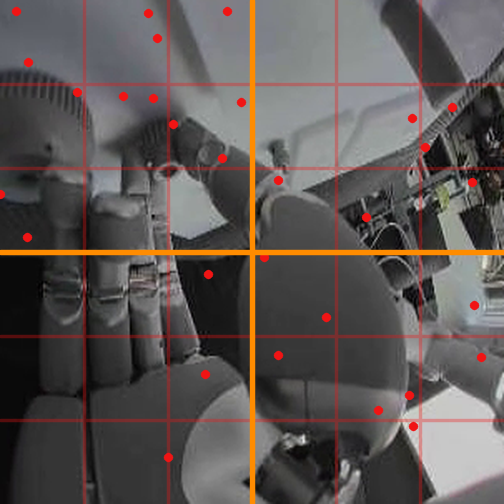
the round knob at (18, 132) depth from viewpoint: 4.4cm
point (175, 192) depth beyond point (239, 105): 7.1cm
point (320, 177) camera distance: 28.0cm
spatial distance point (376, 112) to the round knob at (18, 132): 23.0cm
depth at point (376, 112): 16.4cm
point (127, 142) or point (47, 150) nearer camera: Point (47, 150)
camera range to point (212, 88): 9.4cm
